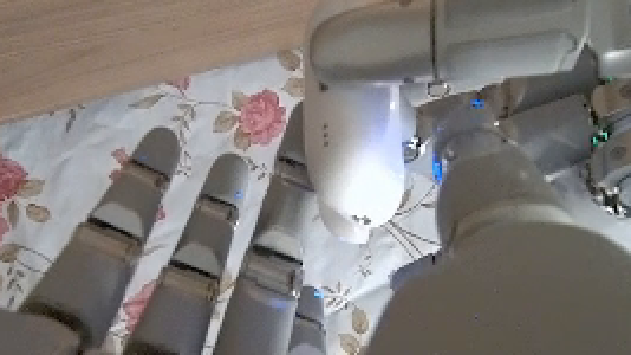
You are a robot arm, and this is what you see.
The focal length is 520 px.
Which is closer to the camera if you compare the spot at pixel (72, 60) and the spot at pixel (27, 188)?
The spot at pixel (72, 60)
I'm wondering how far the spot at pixel (183, 332) is from the spot at pixel (322, 107). Use cm.
Around 6.4 cm
Tell me the distance between the camera and the spot at pixel (322, 107). Use cm.
Around 14.1 cm
Based on this photo, what's the distance between the spot at pixel (105, 79) and the spot at pixel (190, 204) in cm?
Around 13.1 cm
What's the range from the camera to the spot at pixel (190, 204) in cm?
Around 52.1 cm
If you measured from the camera, would the spot at pixel (183, 332) or the spot at pixel (105, 79) be closer?
The spot at pixel (183, 332)
depth from camera for the spot at pixel (502, 22)
Use cm.
Around 11.5 cm
